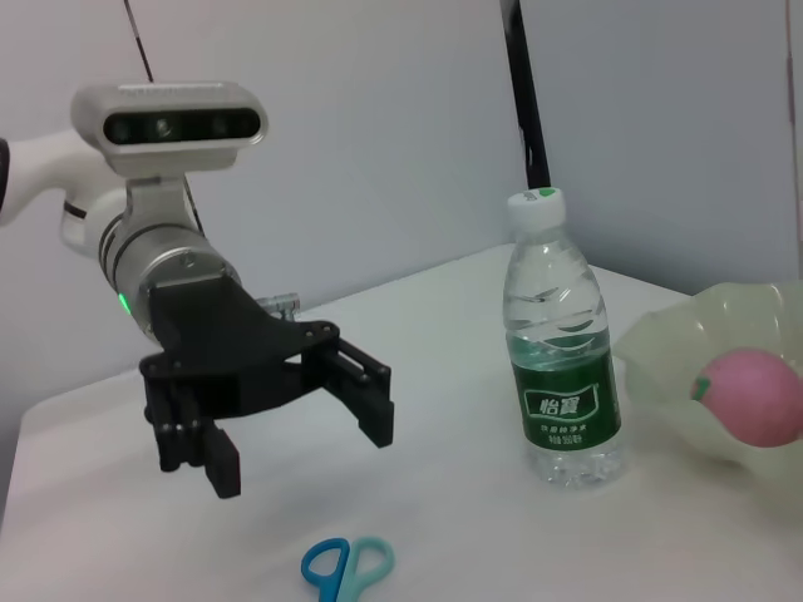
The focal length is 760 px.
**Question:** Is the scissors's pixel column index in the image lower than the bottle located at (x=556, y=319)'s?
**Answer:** yes

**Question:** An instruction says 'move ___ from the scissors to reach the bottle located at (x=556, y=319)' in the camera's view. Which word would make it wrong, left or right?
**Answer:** left

